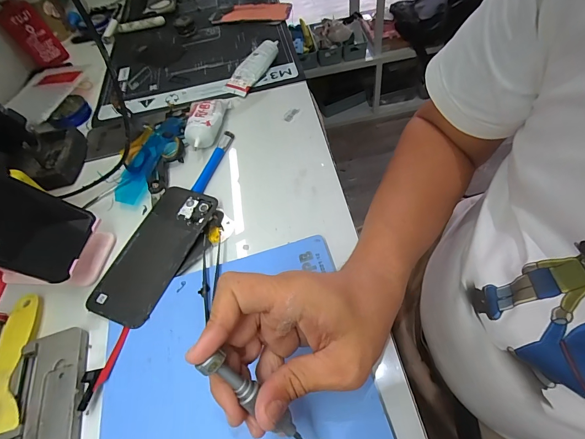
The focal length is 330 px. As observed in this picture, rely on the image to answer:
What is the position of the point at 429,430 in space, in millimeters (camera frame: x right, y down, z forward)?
(173, 265, 405)

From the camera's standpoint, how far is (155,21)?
27.02 inches

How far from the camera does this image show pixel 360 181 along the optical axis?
1418mm

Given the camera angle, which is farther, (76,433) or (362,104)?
(362,104)

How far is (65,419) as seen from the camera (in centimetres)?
28.1

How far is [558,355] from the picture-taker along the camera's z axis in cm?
22.4

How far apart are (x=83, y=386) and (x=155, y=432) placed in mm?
78

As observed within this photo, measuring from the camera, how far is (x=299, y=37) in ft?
4.489

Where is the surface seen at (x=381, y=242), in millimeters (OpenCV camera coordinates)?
(76, 20, 274)

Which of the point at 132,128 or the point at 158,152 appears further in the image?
the point at 132,128

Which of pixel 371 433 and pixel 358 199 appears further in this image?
pixel 358 199

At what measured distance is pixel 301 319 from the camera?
0.199m

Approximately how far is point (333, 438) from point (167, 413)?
13.6cm

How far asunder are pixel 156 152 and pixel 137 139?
2.22 inches

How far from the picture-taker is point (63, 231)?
0.336 m

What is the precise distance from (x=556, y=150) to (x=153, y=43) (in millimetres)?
698

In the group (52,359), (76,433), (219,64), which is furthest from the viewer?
(219,64)

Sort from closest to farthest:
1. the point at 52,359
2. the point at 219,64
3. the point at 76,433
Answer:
1. the point at 76,433
2. the point at 52,359
3. the point at 219,64

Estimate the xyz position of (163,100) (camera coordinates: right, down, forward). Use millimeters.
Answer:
(-204, -190, 542)

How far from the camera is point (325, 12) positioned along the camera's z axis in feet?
7.553

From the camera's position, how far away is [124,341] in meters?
0.316

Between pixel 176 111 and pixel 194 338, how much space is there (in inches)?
13.99

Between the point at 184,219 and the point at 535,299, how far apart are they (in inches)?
13.46
